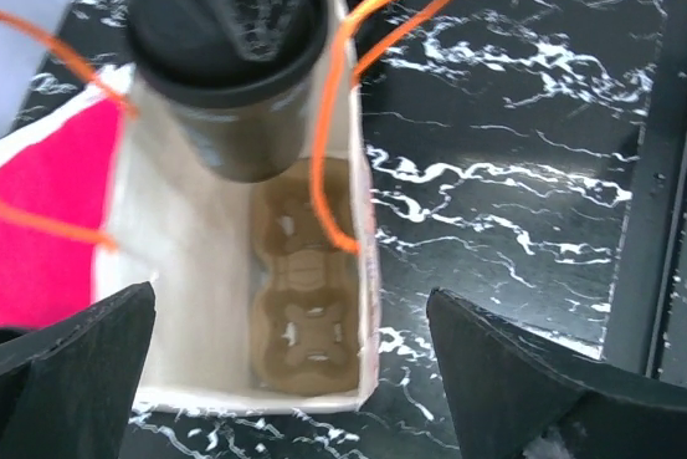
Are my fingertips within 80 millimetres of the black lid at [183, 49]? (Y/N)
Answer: N
